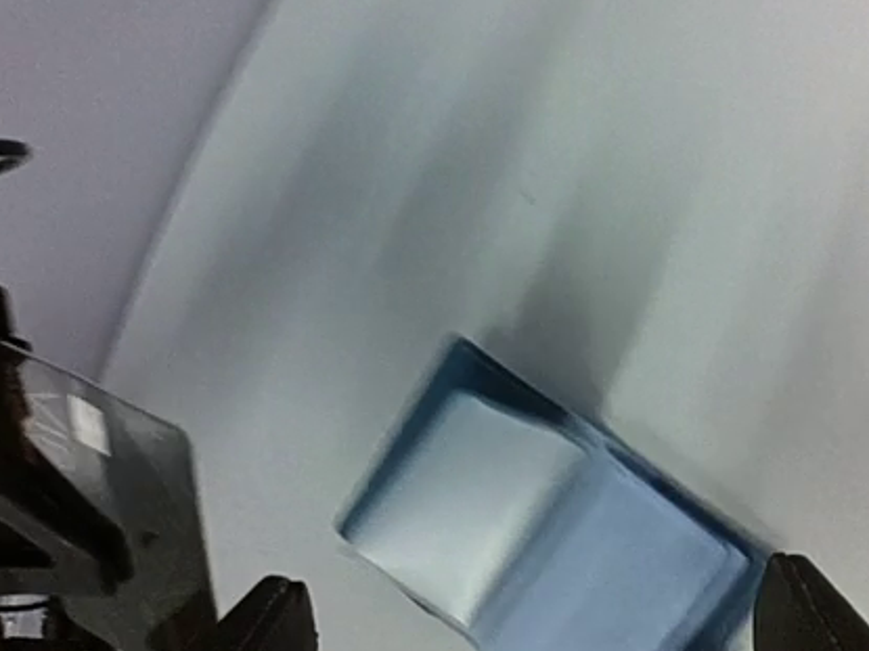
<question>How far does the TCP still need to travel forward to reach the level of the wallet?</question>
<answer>0.109 metres</answer>
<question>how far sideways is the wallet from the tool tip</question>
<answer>0.011 metres right</answer>
